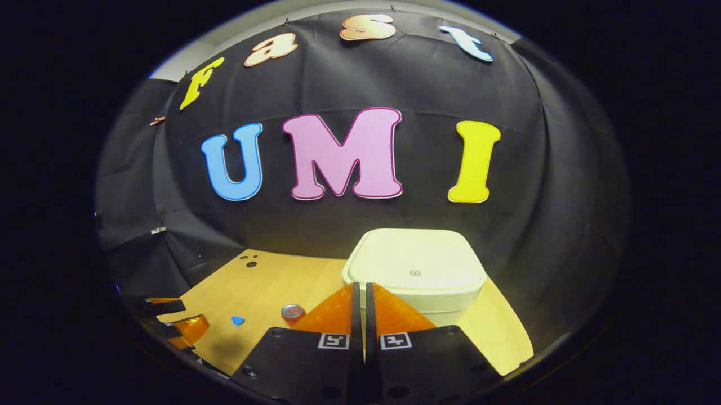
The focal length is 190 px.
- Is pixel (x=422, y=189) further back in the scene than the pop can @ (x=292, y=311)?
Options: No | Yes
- Yes
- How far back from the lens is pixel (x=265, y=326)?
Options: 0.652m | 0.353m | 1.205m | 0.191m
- 0.353m
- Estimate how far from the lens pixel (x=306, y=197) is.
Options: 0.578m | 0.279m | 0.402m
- 0.578m
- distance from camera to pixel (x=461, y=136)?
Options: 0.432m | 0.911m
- 0.432m
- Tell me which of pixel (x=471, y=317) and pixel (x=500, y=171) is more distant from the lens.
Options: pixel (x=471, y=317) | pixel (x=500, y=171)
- pixel (x=500, y=171)
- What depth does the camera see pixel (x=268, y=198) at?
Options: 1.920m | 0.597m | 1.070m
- 0.597m
